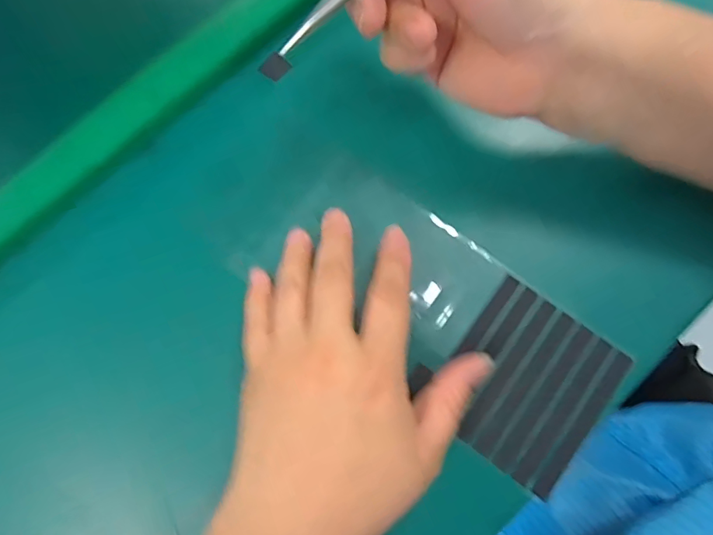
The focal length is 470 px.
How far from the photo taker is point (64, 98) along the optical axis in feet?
5.107

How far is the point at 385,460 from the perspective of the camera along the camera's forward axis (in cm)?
19.3

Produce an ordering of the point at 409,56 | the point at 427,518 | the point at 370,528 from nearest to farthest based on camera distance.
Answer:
1. the point at 370,528
2. the point at 409,56
3. the point at 427,518

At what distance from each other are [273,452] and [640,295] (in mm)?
217

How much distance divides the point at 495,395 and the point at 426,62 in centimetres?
17.7

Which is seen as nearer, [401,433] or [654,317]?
[401,433]

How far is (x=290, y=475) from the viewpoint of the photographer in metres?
0.189

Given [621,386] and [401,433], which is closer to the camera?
[401,433]

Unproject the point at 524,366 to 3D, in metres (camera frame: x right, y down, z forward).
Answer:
(0.095, 0.056, 0.264)

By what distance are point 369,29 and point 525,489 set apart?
0.236 meters

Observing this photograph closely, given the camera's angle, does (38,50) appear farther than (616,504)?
Yes

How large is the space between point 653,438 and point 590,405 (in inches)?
3.86

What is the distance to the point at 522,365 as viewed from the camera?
26.4 centimetres

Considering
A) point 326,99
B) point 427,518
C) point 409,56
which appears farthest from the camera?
point 326,99

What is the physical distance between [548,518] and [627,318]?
13.5 cm

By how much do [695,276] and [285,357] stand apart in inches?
9.32

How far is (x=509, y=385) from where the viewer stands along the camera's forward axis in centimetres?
26.2

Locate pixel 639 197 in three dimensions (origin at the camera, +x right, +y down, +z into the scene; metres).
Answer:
(0.159, -0.039, 0.263)

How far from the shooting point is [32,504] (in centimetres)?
68.8

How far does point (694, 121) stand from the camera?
0.675 feet

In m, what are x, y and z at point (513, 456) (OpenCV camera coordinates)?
(0.084, 0.101, 0.251)

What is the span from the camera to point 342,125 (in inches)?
11.40

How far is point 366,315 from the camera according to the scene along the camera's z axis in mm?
217
